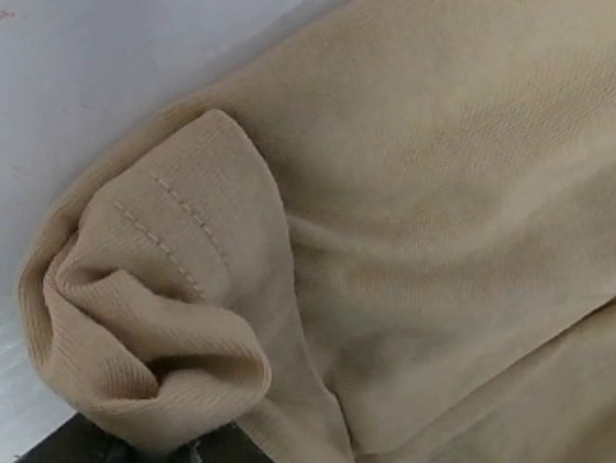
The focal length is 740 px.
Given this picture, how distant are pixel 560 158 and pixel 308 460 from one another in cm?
8.4

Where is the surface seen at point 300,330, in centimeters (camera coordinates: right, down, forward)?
(-0.2, 2.1, 15.6)

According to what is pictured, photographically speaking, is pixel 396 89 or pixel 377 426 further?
pixel 377 426

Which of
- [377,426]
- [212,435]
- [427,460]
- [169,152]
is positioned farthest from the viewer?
[427,460]

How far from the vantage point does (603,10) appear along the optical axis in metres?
0.137

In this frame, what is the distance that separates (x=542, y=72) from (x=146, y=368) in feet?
0.284

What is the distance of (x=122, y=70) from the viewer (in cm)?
11.3

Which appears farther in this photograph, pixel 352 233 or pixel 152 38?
pixel 352 233

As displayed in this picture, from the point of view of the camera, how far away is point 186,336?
0.117 metres

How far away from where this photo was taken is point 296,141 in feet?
0.422

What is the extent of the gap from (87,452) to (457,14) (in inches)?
3.53

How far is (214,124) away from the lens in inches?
4.75

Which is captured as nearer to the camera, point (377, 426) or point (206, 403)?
point (206, 403)

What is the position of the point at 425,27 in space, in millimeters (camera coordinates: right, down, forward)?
(18, -33, 125)

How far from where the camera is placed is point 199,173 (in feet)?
0.395

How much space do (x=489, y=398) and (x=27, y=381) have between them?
11.8 centimetres

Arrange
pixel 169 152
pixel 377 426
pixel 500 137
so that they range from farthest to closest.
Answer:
pixel 377 426, pixel 500 137, pixel 169 152

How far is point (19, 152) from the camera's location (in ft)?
0.372

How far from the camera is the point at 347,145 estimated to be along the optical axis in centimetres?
13.2

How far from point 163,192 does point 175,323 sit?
0.070ft

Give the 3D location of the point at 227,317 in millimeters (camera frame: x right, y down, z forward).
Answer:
(-14, 15, 124)

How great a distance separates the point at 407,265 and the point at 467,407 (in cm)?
6.3

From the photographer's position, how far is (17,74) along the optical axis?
10.6 cm
